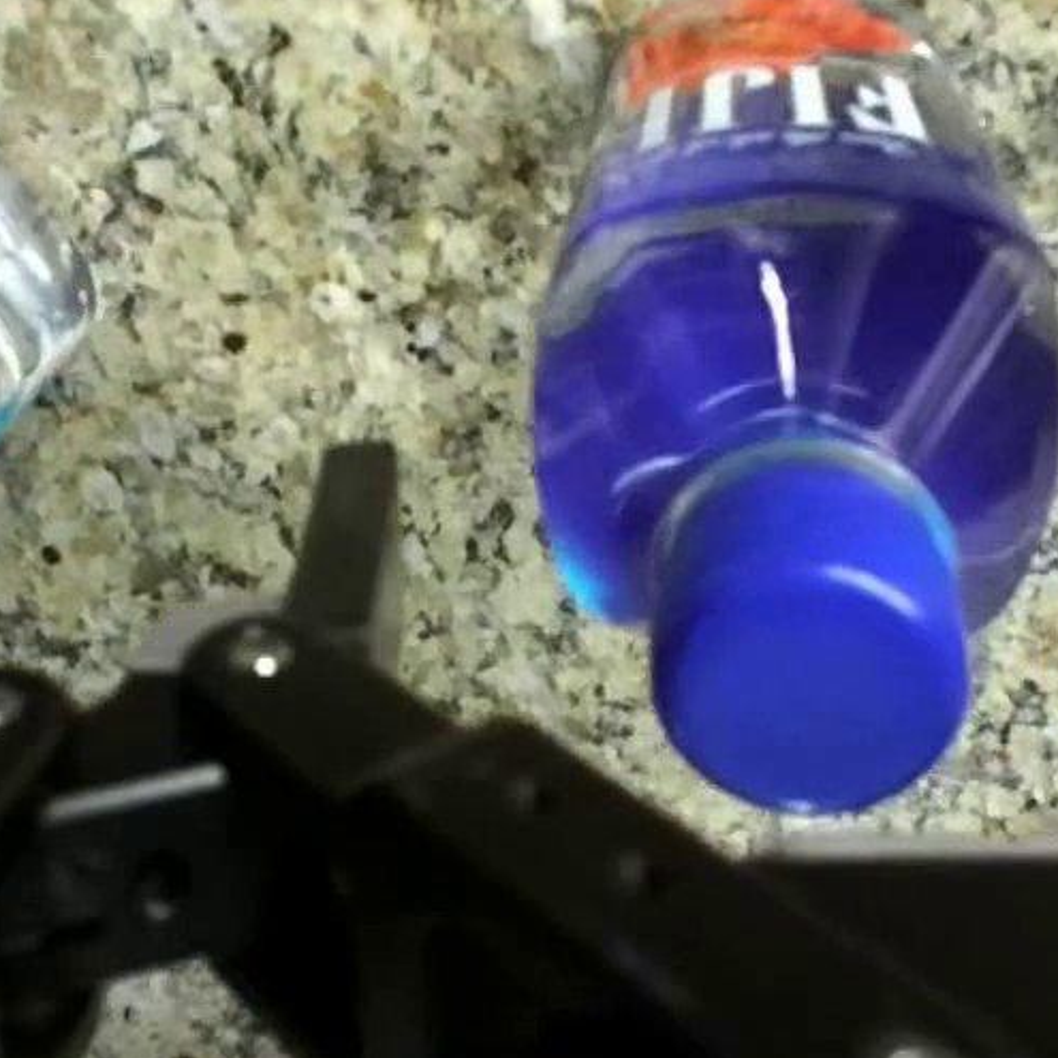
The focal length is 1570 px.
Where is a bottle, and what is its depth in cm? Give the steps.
Location: (808, 364)
Opposite edges: (536, 311), (1056, 483)
Apparent span = sqrt((1056 - 536)^2 + (483 - 311)^2) = 548 px
True span ≈ 6.4 cm
Depth = focal length * true span / apparent span = 1570 * 6.4 / 548 = 18.3 cm
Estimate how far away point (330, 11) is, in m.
0.308
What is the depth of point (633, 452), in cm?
17.6
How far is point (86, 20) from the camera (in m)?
0.315
